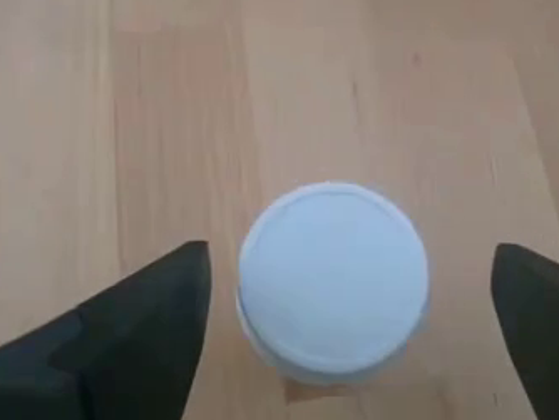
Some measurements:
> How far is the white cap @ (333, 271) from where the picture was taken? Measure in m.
0.099 m
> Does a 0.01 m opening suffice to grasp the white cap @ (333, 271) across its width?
nope
